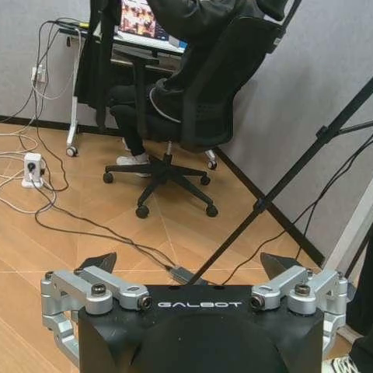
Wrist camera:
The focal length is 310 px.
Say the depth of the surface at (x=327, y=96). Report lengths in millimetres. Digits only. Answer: 1453
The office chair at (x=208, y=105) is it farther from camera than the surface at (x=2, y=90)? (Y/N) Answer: N
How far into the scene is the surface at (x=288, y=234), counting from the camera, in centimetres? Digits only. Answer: 164.0
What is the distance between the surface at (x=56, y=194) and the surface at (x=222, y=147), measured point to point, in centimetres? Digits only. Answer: 138.3
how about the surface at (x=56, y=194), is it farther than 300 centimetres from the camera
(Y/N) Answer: N
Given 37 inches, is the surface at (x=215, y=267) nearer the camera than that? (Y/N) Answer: N
